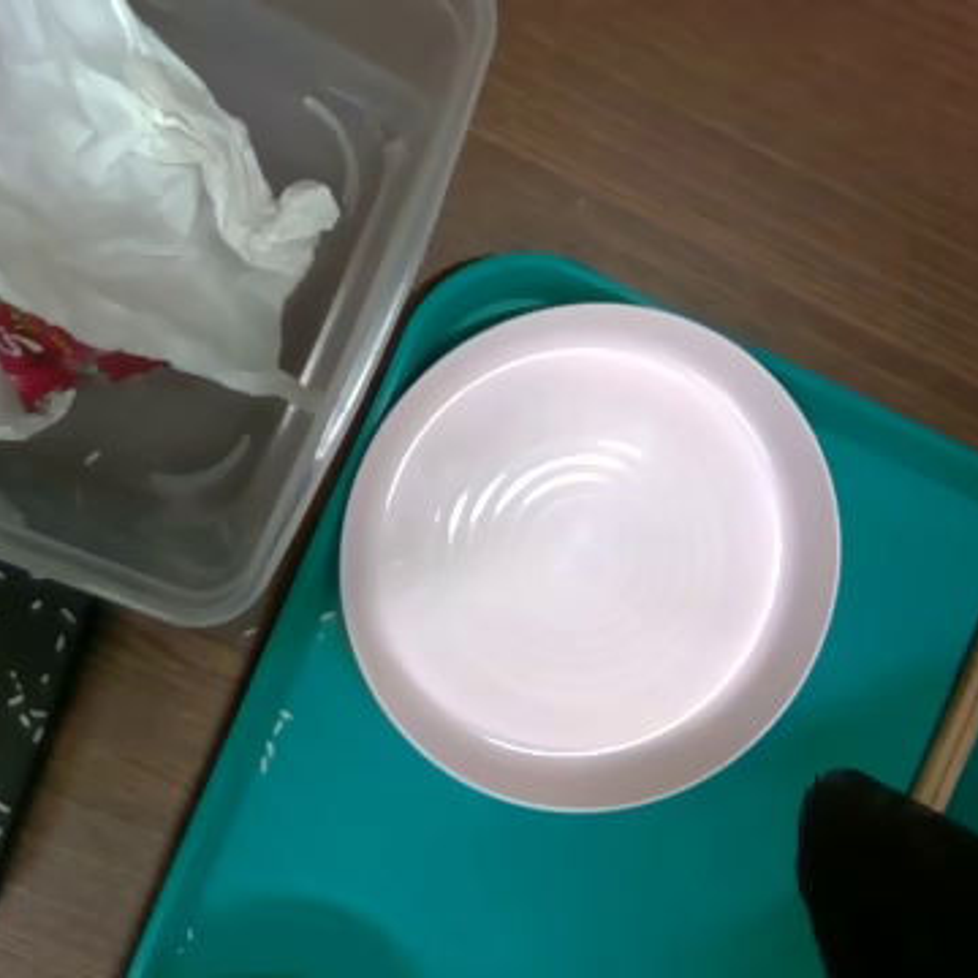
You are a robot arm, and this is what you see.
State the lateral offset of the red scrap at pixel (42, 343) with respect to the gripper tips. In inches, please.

left by 4.0 in

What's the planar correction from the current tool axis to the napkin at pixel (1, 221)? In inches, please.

left by 4.3 in, up by 1.2 in

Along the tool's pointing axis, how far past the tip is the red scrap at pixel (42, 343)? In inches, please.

approx. 7.1 in

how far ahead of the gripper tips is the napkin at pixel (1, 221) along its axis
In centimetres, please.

approx. 18.6 cm

